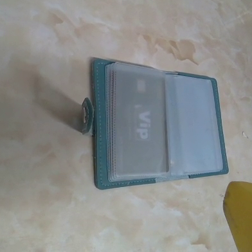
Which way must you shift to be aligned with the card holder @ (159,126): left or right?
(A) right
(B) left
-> A
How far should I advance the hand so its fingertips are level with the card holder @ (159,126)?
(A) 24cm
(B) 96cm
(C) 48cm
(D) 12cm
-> D
